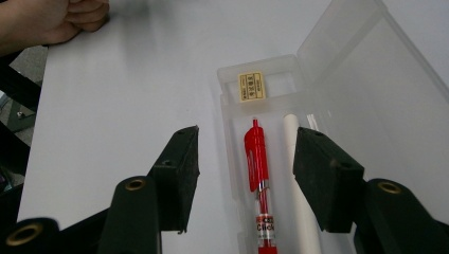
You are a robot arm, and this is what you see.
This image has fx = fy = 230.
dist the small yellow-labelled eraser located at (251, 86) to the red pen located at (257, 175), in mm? Estimated: 79 mm.
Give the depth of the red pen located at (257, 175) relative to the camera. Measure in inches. Somewhere near 6.5 in.
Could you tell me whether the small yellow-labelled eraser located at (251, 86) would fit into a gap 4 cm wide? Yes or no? Yes
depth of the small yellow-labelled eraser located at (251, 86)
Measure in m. Maybe 0.202 m.
